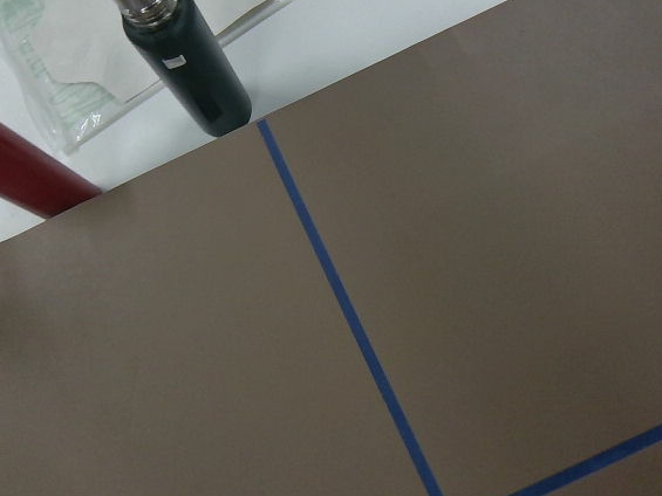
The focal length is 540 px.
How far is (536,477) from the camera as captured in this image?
0.414 metres

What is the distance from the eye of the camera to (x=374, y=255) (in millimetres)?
482

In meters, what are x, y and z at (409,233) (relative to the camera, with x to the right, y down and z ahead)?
(0.070, -0.013, 0.483)

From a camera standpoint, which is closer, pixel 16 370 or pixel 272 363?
pixel 272 363

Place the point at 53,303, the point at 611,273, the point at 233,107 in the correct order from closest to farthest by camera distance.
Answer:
the point at 611,273 < the point at 53,303 < the point at 233,107

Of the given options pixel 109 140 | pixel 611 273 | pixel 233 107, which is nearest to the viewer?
pixel 611 273

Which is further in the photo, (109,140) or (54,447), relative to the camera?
(109,140)

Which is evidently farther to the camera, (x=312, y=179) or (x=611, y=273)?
(x=312, y=179)

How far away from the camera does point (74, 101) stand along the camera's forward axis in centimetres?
70.4

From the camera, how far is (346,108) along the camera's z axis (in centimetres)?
52.6

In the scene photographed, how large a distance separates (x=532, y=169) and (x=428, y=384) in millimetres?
210

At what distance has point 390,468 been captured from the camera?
43.3 cm

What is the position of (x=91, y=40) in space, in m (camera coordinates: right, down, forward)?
(-0.318, -0.277, 0.726)

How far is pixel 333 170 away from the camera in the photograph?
0.511 m

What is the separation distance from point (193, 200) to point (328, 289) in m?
0.159

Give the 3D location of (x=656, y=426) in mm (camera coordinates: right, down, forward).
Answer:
(247, 135, 409)

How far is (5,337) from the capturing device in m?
0.517

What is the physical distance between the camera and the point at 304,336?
47.3cm

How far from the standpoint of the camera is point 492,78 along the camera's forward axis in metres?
0.511

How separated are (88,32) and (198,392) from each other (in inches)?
20.91

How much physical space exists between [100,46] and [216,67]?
269 mm

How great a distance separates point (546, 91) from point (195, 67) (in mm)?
332

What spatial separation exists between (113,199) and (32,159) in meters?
0.087
